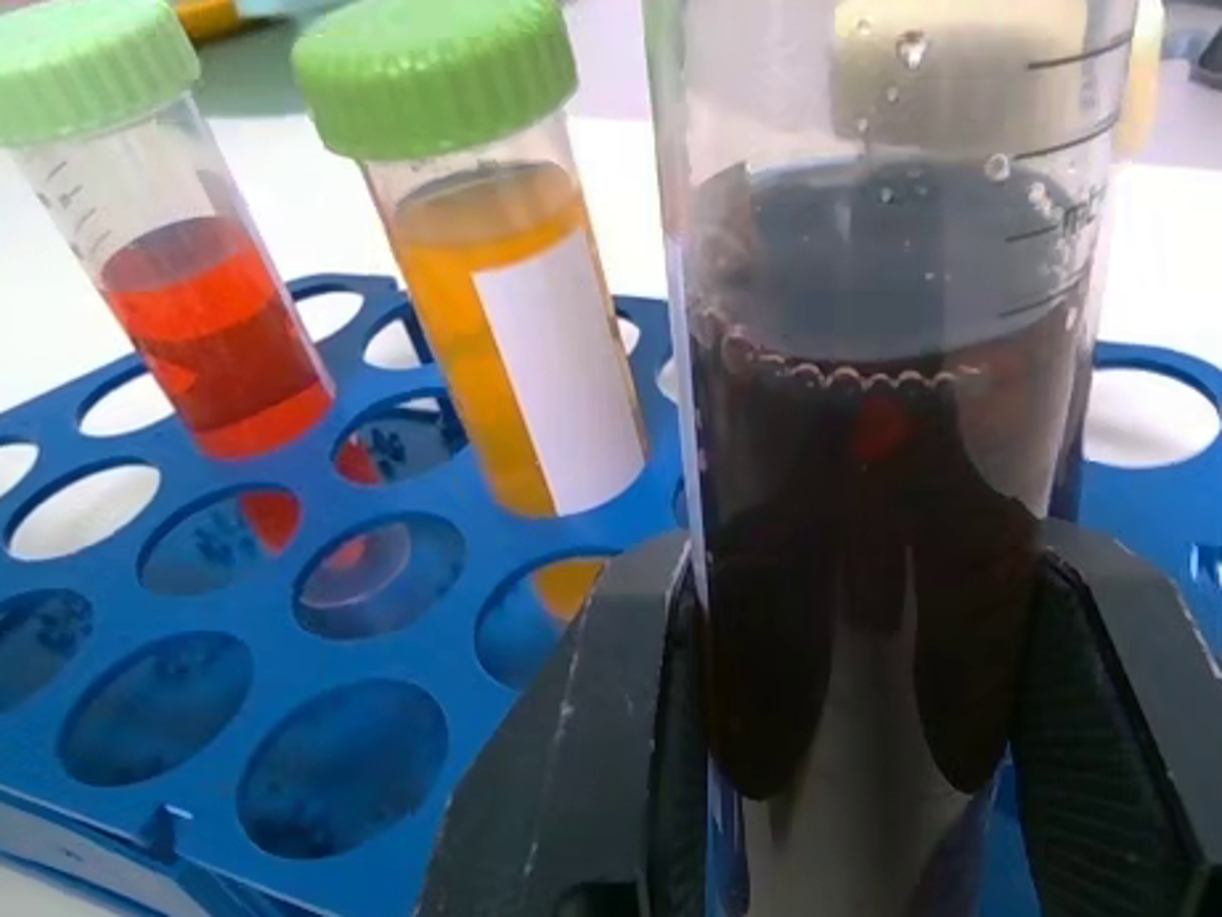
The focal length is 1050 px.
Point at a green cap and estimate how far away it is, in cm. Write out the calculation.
Pixel: (446, 64)
Endpoints: (305, 99), (565, 34)
Size in pixels = sqrt((565 - 305)^2 + (99 - 34)^2) = 268 px
Physical size: about 3.5 cm
Depth = focal length * physical size / size in pixels = 1050 * 3.5 / 268 = 13.7 cm
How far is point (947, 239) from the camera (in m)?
0.062
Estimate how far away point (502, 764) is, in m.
0.066
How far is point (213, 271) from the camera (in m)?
0.179
